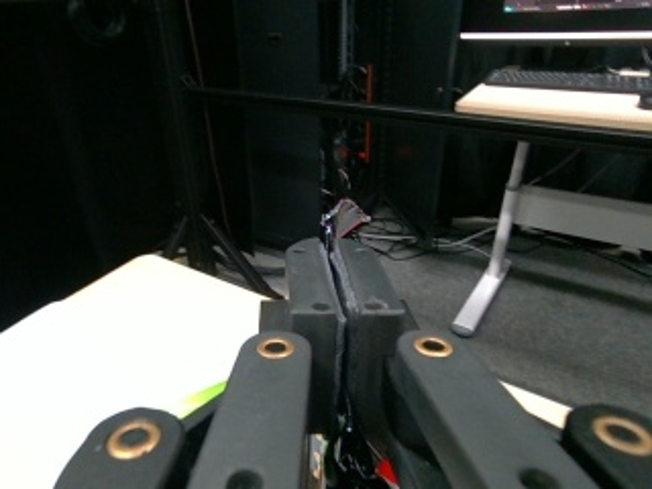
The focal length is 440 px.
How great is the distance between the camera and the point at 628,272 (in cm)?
183.7

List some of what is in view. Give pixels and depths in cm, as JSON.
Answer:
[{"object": "keyboard", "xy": [569, 82], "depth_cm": 122.5}]

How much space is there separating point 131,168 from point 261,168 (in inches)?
19.31

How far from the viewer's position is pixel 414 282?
1768 mm

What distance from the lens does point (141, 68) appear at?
4.380 feet

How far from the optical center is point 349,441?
8.3cm

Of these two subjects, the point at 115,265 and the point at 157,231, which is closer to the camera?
the point at 115,265

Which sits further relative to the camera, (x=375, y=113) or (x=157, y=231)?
(x=157, y=231)

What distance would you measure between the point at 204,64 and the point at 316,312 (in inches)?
57.60

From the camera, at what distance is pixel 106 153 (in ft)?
4.34

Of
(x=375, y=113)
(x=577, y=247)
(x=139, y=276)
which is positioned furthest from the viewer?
(x=577, y=247)

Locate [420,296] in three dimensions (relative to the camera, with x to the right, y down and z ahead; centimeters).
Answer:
(35.0, 19.4, 169.0)

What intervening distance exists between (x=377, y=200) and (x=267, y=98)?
3.623ft

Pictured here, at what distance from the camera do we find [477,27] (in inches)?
54.04

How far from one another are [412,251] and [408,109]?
990mm

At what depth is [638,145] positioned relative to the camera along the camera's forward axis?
0.87 m

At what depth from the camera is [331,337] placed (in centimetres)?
7.9

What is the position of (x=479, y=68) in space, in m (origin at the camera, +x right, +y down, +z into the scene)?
(0.562, -0.648, 1.674)
